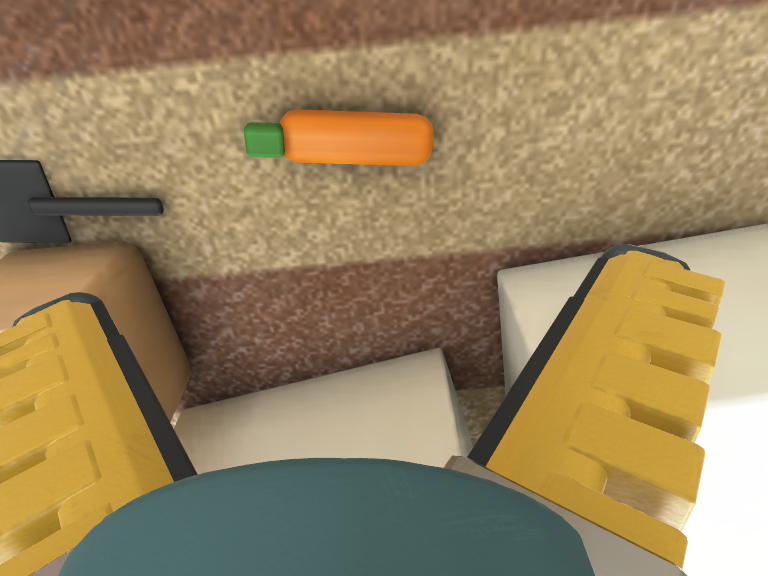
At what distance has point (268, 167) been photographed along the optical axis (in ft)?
0.821

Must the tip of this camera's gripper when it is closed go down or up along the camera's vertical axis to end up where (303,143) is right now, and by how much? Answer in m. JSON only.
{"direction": "up", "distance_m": 0.076}

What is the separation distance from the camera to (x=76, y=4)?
0.677 ft

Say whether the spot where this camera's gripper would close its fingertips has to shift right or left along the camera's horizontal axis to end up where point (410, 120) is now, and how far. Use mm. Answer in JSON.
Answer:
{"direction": "right", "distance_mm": 20}

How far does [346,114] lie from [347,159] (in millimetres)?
20

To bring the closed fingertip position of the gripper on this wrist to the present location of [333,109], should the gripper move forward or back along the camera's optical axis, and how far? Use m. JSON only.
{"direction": "forward", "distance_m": 0.116}

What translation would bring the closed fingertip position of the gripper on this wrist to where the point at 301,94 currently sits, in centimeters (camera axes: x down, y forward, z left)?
(-10.2, 11.2, 3.3)

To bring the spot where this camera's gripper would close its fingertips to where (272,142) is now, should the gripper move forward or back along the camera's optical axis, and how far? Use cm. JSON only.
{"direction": "forward", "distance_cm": 10.1}

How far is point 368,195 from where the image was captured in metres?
0.261

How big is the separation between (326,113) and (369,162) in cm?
3.0

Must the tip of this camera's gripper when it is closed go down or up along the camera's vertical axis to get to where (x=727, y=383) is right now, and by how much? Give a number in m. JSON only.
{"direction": "down", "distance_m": 0.031}

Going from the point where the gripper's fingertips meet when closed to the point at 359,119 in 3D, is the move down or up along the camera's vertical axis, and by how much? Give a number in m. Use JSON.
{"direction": "up", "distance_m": 0.086}

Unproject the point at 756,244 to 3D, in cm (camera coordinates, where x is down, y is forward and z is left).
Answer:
(-2.4, 26.1, -20.5)

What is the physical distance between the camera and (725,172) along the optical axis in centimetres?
25.8

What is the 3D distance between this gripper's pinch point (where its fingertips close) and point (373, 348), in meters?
0.209

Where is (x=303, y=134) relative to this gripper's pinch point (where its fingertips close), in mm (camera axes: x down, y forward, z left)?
(-79, 101, 30)

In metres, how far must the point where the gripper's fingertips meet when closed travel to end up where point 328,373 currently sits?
0.227

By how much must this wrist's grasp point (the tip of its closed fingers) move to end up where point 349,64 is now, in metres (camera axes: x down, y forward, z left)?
(-0.113, 0.105, 0.009)

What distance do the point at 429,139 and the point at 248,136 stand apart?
0.084 m

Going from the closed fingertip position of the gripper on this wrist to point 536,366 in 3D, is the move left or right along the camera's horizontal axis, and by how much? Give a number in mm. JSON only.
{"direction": "right", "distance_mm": 33}
